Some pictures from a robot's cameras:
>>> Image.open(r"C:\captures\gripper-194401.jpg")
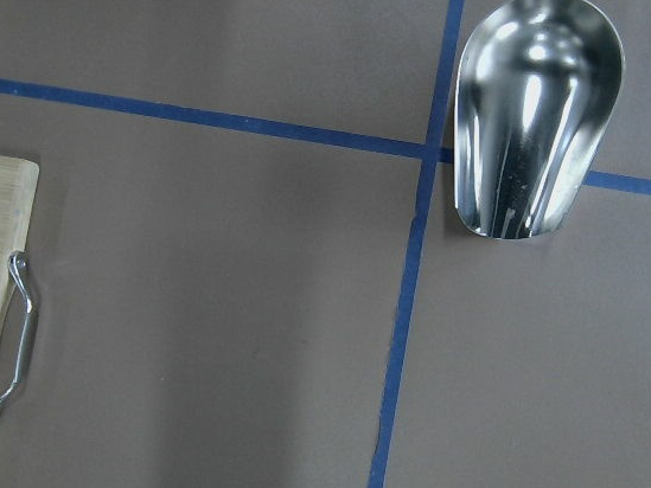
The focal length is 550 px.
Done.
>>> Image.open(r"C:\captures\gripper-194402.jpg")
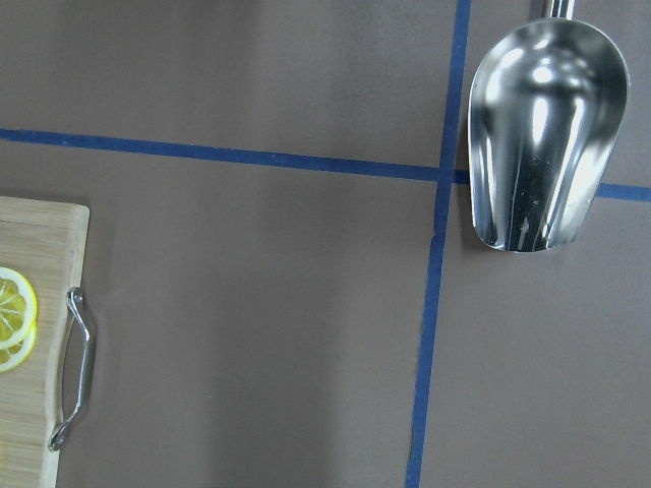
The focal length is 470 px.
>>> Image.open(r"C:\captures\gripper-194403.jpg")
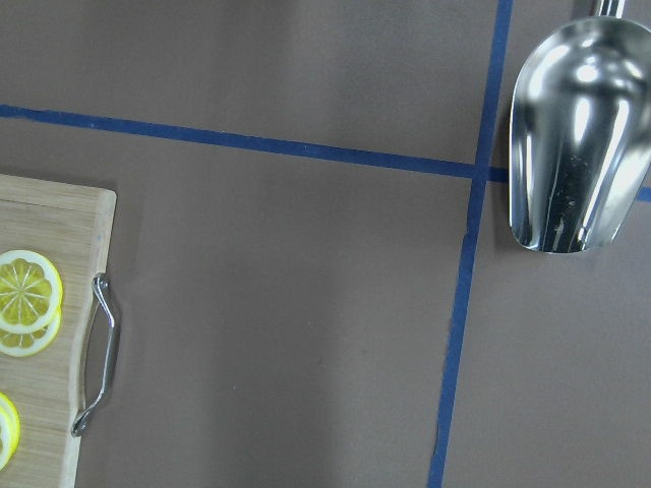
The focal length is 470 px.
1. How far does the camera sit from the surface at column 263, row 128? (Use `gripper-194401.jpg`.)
0.370 metres
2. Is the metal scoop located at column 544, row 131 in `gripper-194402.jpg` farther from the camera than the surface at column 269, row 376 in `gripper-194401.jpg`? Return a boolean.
False
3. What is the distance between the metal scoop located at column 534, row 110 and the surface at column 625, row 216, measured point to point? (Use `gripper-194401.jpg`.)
0.098 metres
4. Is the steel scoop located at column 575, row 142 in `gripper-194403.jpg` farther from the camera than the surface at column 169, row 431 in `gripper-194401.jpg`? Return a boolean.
False
